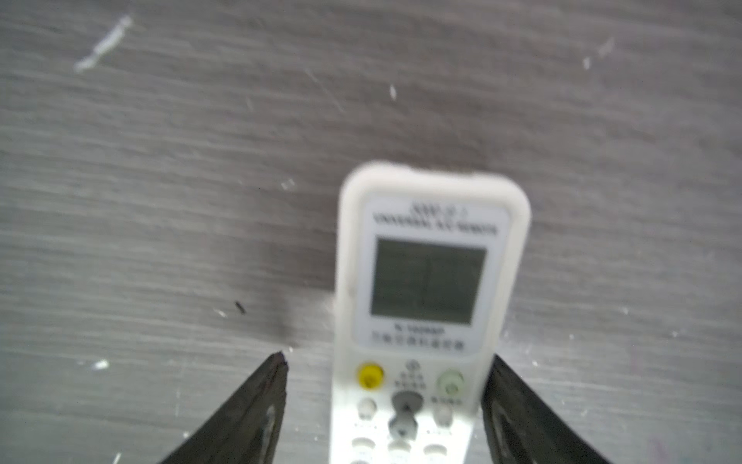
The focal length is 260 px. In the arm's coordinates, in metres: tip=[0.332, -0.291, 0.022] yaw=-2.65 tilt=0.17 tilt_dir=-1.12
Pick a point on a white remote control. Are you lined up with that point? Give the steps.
White remote control: at (434, 231)
Where the gripper would land: (378, 371)
Gap right in the image ≈ 0.015 m
Gap up in the image ≈ 0.055 m
Image right, in the arm's axes = (cos(yaw), sin(yaw)) = (cos(-2.65), sin(-2.65)) = (-0.882, -0.472)
Image up, in the arm's axes = (-sin(yaw), cos(yaw)) = (0.472, -0.882)
Move = gap right × image right + gap up × image up = 0.015 × (-0.882, -0.472) + 0.055 × (0.472, -0.882) = (0.013, -0.056) m
Target = tip + move = (0.332, -0.291) + (0.013, -0.056) = (0.345, -0.347) m
Distance to move = √(0.013² + (-0.056)²) = 0.057 m
Lined up (within 0.02 m)? 0.057 ≥ 0.02, so no
